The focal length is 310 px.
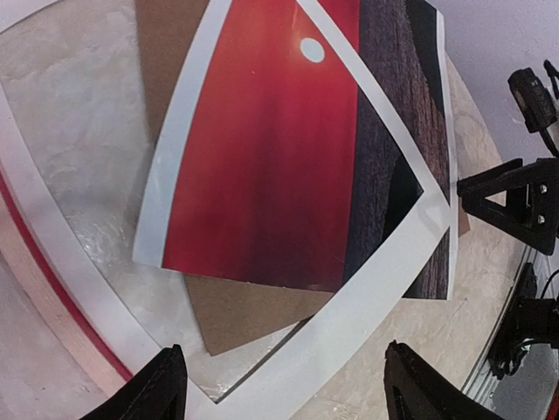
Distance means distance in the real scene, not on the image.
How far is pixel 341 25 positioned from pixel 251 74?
0.126 meters

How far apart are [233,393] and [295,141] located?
0.594 ft

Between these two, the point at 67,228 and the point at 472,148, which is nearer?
the point at 67,228

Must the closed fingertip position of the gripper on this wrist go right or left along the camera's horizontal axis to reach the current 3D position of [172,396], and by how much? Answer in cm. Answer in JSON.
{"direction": "left", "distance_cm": 3.5}

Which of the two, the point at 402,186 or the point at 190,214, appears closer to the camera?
the point at 190,214

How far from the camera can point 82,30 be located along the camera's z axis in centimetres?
16.2

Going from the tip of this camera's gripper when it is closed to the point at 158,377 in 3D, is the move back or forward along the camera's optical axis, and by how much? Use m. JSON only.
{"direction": "back", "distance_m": 0.022}

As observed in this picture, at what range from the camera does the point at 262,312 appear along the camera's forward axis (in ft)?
0.638

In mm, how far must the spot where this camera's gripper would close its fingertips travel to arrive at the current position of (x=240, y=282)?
101

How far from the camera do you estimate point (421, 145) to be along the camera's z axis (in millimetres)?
288

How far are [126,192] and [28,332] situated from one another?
10.7cm

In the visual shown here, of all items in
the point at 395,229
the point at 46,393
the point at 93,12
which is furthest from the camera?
the point at 395,229

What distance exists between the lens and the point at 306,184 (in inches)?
8.67

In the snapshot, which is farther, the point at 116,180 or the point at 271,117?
the point at 271,117

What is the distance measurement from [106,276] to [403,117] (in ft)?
0.941

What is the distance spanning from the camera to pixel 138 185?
17.2 centimetres

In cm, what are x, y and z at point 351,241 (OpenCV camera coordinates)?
(5.5, 2.4, 23.2)

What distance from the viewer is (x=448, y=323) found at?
28.2 centimetres

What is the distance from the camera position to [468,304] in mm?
304

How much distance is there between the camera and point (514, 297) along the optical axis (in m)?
0.365

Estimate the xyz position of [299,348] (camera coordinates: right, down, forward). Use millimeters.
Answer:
(13, 97, 203)

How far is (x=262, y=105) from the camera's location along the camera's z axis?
0.213 m

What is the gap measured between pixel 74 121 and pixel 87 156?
0.084 feet

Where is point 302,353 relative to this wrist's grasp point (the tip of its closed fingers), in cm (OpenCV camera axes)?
(1.5, 5.1, 11.0)

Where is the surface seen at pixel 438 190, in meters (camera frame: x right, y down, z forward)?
(0.164, -0.021, 0.291)

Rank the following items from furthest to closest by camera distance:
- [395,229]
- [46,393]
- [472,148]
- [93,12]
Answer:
1. [472,148]
2. [395,229]
3. [93,12]
4. [46,393]

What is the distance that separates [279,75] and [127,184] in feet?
0.452
